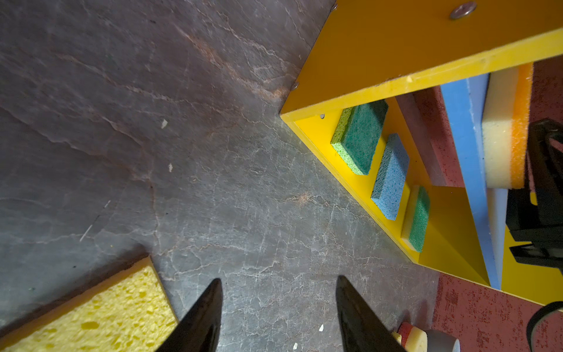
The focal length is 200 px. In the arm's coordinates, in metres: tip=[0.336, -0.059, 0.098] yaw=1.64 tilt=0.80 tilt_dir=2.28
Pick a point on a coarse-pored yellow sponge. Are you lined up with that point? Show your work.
Coarse-pored yellow sponge: pixel (120, 317)
Spot straight below the gripper: (207, 239)
Offset right in the picture: about -0.057 m
Offset up in the picture: about -0.028 m
Picture right, in the arm's axes = (cos(yaw), sin(yaw)) = (cos(1.64), sin(1.64)) = (-0.069, 0.998)
Picture up, in the arm's axes = (-sin(yaw), cos(yaw)) = (-0.998, -0.069)
Move = offset right * picture right + offset up * picture up = -0.057 * (-0.069, 0.998) + (-0.028) * (-0.998, -0.069) = (0.032, -0.055) m
Goal = tip + move = (0.336, -0.059) + (0.032, -0.055) = (0.368, -0.114) m
Distance to move = sqrt(0.032^2 + (-0.055)^2) = 0.064 m
Lined up (within 0.02 m)? 0.064 >= 0.02, so no
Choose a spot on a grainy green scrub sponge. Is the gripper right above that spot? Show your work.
Grainy green scrub sponge: pixel (356, 135)
Spot straight below the gripper: (207, 239)
Offset right in the picture: about 0.173 m
Offset up in the picture: about 0.094 m
Picture right, in the arm's axes = (cos(yaw), sin(yaw)) = (cos(1.64), sin(1.64)) = (-0.069, 0.998)
Picture up, in the arm's axes = (-sin(yaw), cos(yaw)) = (-0.998, -0.069)
Move = offset right * picture right + offset up * picture up = 0.173 * (-0.069, 0.998) + 0.094 * (-0.998, -0.069) = (-0.106, 0.166) m
Goal = tip + move = (0.336, -0.059) + (-0.106, 0.166) = (0.230, 0.107) m
Distance to move = sqrt((-0.106)^2 + 0.166^2) = 0.197 m
Lined up (within 0.02 m)? 0.197 >= 0.02, so no
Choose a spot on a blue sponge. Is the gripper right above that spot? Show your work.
Blue sponge: pixel (386, 194)
Spot straight below the gripper: (207, 239)
Offset right in the picture: about 0.275 m
Offset up in the picture: about 0.016 m
Picture right, in the arm's axes = (cos(yaw), sin(yaw)) = (cos(1.64), sin(1.64)) = (-0.069, 0.998)
Picture up, in the arm's axes = (-sin(yaw), cos(yaw)) = (-0.998, -0.069)
Move = offset right * picture right + offset up * picture up = 0.275 * (-0.069, 0.998) + 0.016 * (-0.998, -0.069) = (-0.035, 0.273) m
Goal = tip + move = (0.336, -0.059) + (-0.035, 0.273) = (0.301, 0.214) m
Distance to move = sqrt((-0.035)^2 + 0.273^2) = 0.275 m
Lined up (within 0.02 m)? 0.275 >= 0.02, so no
